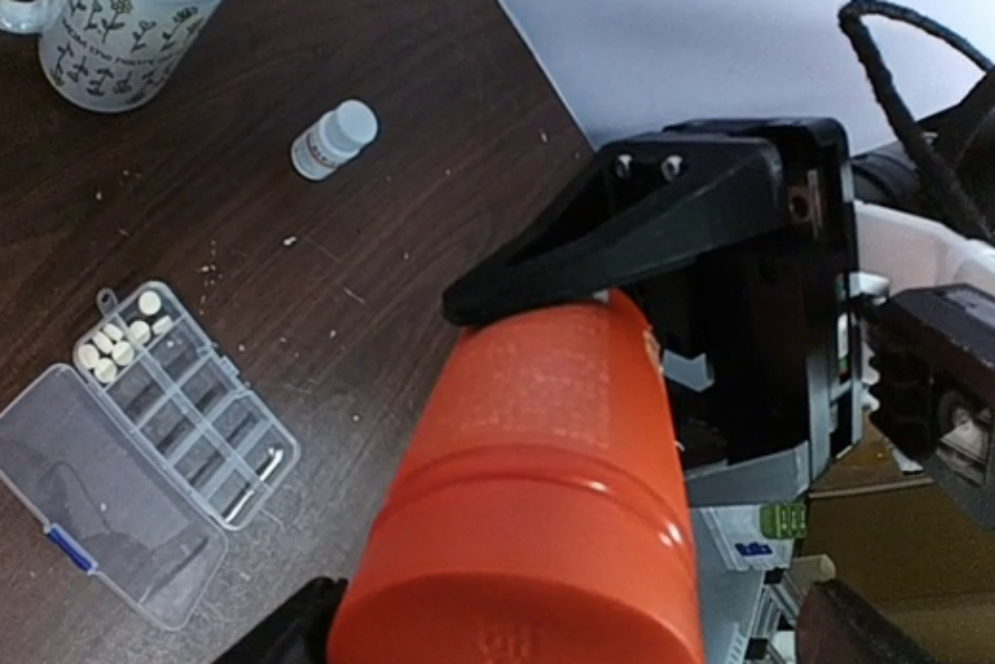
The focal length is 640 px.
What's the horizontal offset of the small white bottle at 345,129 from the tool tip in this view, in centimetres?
The side offset from the fingertips to the small white bottle at 345,129 works out to 14.0 cm left.
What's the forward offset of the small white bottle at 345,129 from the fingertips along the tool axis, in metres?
Depth-wise, along the approach, the small white bottle at 345,129 lies in front of the fingers by 0.303 m.
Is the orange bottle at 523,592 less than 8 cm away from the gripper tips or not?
yes
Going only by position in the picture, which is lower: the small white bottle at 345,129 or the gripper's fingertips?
In the picture, the gripper's fingertips appear lower than the small white bottle at 345,129.
